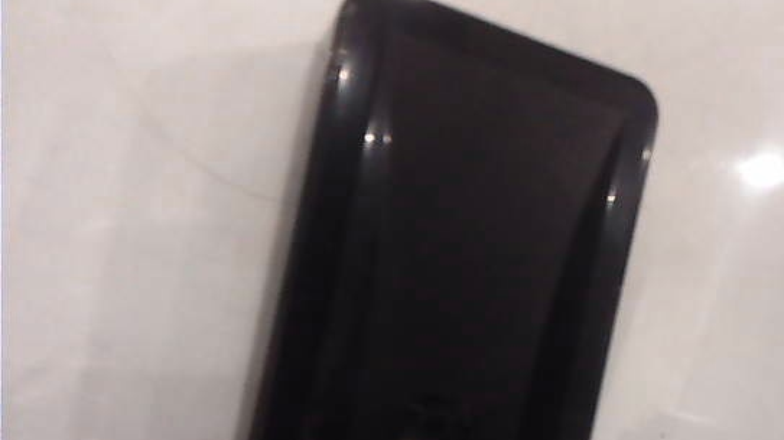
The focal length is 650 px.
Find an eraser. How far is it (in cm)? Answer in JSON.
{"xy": [449, 339], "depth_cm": 10.3}
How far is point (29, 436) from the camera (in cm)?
10.1
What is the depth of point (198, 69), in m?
0.103
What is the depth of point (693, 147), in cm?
12.6
